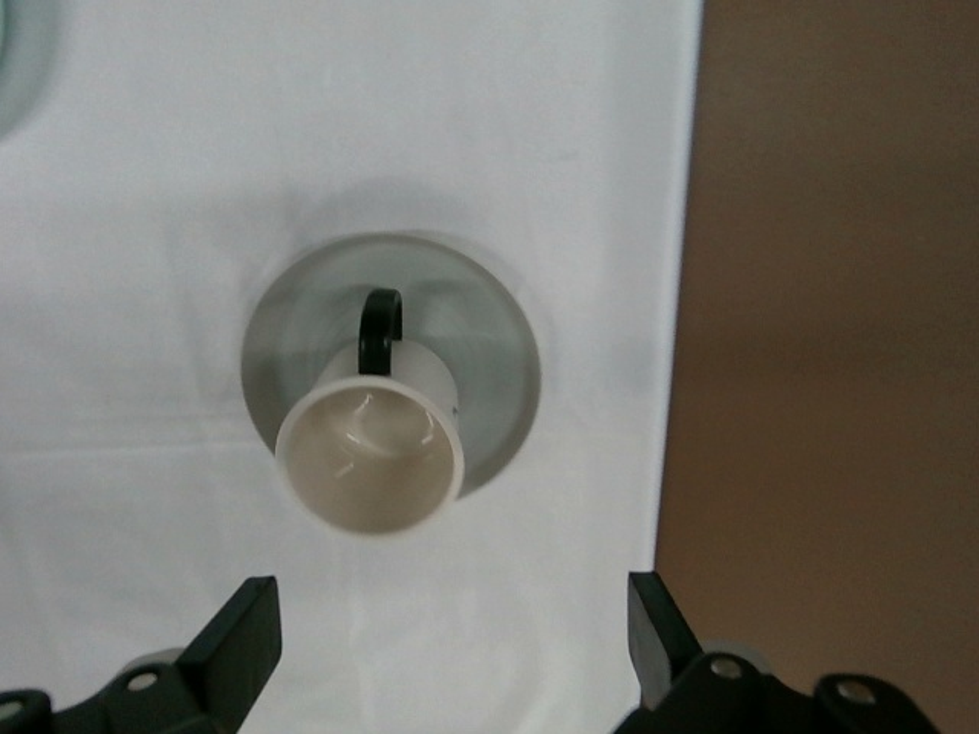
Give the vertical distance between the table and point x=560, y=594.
~0 millimetres.
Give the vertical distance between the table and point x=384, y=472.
~15 millimetres.
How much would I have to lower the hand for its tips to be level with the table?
~218 millimetres.
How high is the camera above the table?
~350 millimetres.
